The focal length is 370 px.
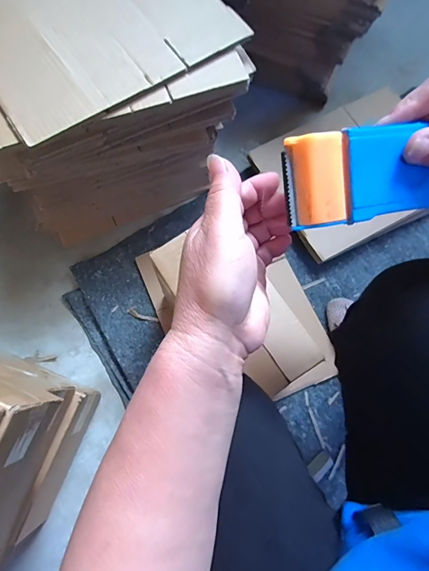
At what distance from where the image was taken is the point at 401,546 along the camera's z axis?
0.27 metres

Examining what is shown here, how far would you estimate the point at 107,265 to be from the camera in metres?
0.77

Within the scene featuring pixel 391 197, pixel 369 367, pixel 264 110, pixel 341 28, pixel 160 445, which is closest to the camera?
pixel 160 445

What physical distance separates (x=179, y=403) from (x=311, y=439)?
22.00 inches

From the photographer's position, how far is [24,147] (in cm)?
50.5

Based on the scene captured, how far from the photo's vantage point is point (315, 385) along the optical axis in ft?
2.32

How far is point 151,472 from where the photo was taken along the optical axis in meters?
0.21

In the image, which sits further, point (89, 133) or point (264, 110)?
point (264, 110)

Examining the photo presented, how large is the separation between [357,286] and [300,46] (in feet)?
1.72

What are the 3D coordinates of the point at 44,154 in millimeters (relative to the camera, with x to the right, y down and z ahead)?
(-245, -189, 524)

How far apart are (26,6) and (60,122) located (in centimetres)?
21.9

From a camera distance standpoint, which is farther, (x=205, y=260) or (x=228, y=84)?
(x=228, y=84)

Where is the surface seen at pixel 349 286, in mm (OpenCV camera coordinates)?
(277, 3, 773)

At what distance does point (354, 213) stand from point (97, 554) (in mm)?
257

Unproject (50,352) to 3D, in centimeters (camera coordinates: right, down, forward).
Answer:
(-32.6, 13.3, 72.1)

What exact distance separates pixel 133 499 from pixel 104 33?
24.64 inches

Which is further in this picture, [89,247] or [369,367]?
[89,247]

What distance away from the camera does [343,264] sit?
78.9 centimetres

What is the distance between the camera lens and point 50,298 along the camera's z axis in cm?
75.4

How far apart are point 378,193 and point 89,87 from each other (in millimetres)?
449

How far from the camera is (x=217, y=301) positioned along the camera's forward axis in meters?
0.21

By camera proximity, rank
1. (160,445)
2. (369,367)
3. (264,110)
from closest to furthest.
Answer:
(160,445)
(369,367)
(264,110)

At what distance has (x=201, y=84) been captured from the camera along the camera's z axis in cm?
55.1
